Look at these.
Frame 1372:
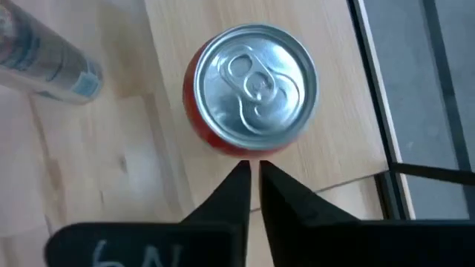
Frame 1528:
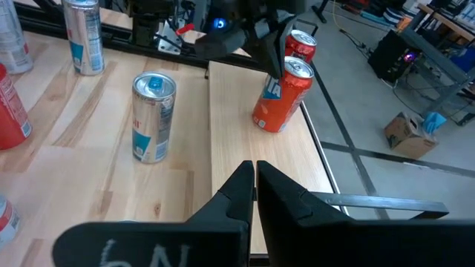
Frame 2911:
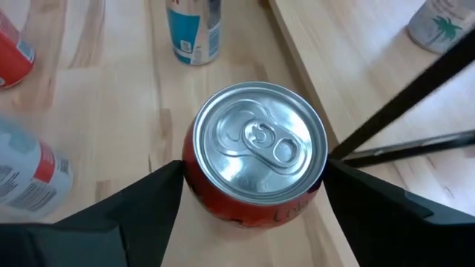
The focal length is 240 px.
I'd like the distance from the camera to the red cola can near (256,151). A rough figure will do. 94 millimetres.
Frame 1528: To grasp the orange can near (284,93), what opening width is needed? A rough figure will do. 66 millimetres.
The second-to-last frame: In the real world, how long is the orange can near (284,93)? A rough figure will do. 133 millimetres.
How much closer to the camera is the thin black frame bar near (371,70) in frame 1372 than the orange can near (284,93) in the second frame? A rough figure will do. 104 millimetres.
